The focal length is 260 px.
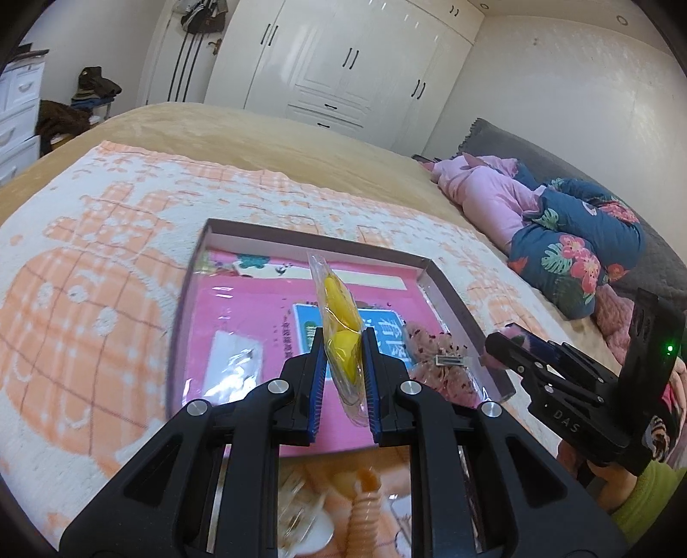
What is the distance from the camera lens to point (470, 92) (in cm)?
201.2

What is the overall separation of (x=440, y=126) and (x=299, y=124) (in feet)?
6.28

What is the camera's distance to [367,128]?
239.6 cm

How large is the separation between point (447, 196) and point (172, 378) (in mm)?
1219

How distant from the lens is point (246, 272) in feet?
0.86

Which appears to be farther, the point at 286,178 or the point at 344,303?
the point at 286,178

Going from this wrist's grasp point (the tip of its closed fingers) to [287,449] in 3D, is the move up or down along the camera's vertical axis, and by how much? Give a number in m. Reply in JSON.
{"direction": "down", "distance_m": 0.060}

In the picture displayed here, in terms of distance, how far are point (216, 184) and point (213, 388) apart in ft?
1.13

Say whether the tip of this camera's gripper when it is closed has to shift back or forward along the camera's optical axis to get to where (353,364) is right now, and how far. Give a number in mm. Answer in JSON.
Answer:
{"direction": "back", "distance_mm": 24}

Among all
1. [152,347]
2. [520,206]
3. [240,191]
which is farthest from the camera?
[520,206]

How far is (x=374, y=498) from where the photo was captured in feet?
0.43

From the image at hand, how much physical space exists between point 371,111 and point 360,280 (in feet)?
8.40

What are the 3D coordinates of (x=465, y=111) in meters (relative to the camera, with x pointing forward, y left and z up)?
(2.102, -1.238, 1.642)

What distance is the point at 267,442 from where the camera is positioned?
0.05 metres

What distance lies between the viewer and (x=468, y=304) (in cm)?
37.6

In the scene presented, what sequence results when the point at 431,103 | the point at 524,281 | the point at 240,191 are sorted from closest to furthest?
the point at 240,191, the point at 524,281, the point at 431,103

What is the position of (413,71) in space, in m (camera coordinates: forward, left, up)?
(2.047, -0.717, 2.061)

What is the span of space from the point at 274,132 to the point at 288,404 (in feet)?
3.38

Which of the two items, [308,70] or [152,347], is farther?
[308,70]

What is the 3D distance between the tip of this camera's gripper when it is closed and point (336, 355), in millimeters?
21

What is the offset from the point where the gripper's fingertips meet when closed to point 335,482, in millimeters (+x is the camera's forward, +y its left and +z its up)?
(7, 5, -106)

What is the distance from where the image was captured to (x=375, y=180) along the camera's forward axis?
2.564ft

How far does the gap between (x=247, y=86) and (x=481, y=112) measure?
218.2cm

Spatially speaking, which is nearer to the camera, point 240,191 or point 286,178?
point 240,191

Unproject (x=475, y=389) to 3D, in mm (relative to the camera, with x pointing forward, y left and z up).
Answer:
(221, -131, -115)

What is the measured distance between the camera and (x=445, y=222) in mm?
712

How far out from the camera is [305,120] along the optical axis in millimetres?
2202
